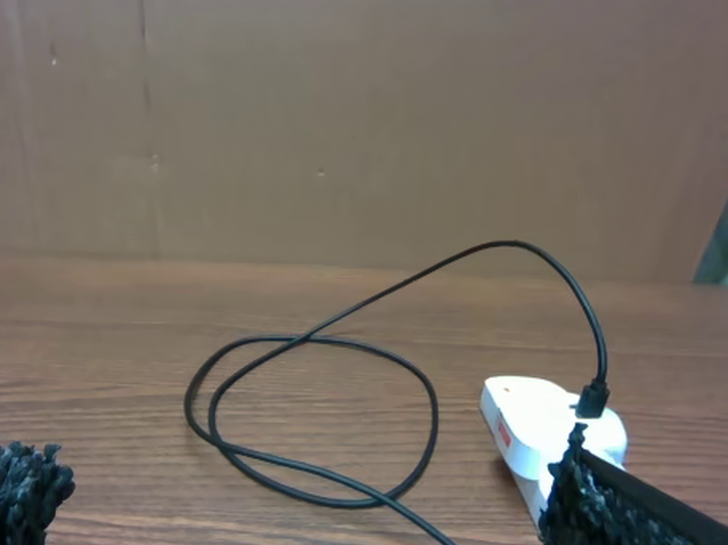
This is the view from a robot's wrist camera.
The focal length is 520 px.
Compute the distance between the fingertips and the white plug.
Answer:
27.0 cm
